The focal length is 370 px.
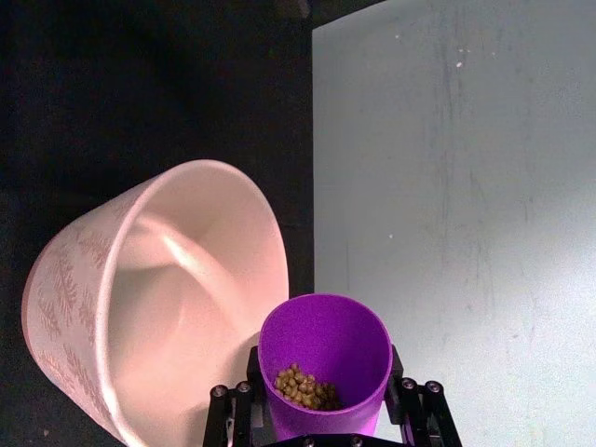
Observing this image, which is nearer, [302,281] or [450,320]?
[302,281]

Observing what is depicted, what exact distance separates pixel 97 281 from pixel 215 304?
0.122m

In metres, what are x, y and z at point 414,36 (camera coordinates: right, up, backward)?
(0.235, 0.375, -0.728)

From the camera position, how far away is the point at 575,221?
1.960 feet

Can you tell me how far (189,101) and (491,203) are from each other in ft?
1.876

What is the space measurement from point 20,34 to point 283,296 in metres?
0.189

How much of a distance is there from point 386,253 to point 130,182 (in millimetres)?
576

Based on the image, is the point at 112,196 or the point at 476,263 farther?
the point at 476,263

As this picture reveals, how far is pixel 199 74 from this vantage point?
284 millimetres

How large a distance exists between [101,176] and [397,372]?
0.180 metres

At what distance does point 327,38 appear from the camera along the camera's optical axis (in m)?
0.811

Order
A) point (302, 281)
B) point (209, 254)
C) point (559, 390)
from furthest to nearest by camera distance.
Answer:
point (559, 390), point (302, 281), point (209, 254)

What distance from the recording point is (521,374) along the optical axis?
61.2cm

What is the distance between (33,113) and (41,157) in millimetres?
21

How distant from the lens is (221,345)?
223 mm

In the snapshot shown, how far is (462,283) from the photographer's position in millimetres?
659

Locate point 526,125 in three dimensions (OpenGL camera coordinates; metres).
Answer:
(0.401, 0.173, -0.636)

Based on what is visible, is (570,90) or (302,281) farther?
(570,90)

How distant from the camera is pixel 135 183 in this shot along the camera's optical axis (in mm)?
223

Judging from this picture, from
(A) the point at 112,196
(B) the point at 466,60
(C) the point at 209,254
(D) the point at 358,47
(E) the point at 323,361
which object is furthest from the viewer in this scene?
(D) the point at 358,47

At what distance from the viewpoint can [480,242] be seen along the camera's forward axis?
65.2cm

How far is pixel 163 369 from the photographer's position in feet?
0.686

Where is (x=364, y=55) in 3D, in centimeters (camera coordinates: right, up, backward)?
(14.2, 35.6, -76.9)
